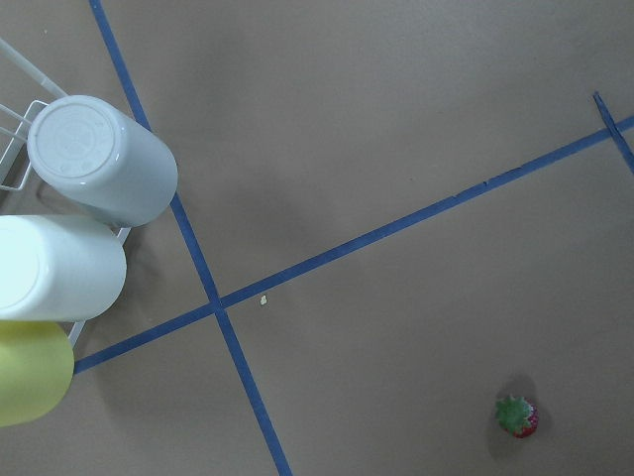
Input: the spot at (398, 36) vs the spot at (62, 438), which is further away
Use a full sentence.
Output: Comparing the spot at (398, 36) with the spot at (62, 438), the object at greater depth is the spot at (398, 36).
